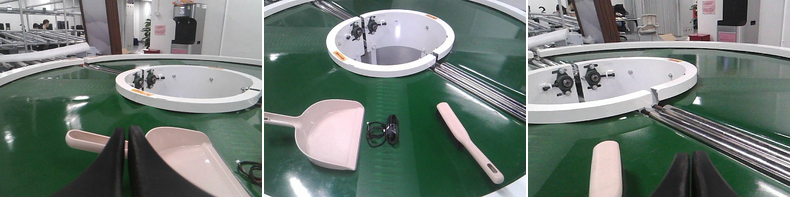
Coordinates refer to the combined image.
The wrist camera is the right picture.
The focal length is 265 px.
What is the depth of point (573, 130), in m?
0.574
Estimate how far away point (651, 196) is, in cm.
8.3
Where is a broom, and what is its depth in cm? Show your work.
Position in the image: (605, 186)
Edge pixels: (589, 190), (622, 193)
Size in pixels = √((622 − 589)² + (193 − 190)²) = 33 px
Actual size ≈ 4.0 cm
Depth = focal length × actual size ÷ size in pixels = 265 × 4.0 ÷ 33 = 32.1 cm
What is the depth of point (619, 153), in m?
0.381
